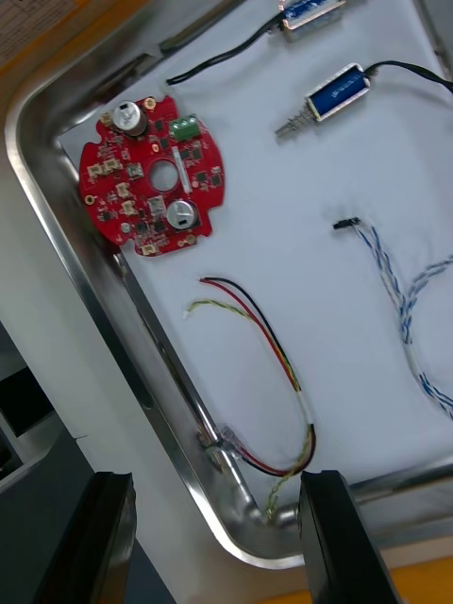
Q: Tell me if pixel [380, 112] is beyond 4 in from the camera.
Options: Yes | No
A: Yes
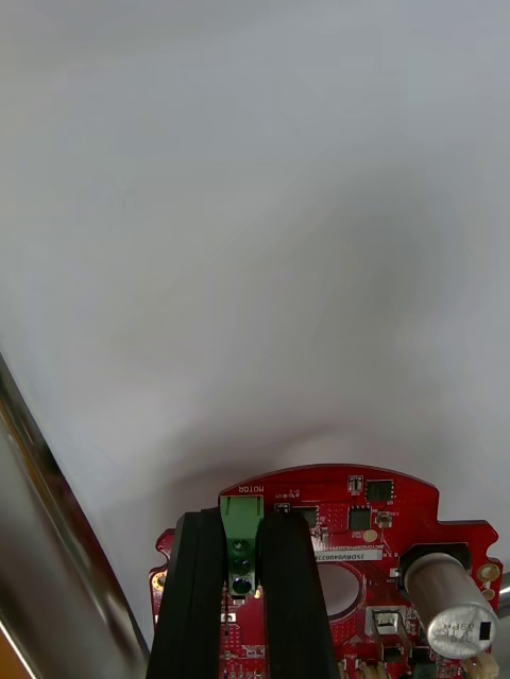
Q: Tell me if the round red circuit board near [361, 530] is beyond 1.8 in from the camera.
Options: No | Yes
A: Yes
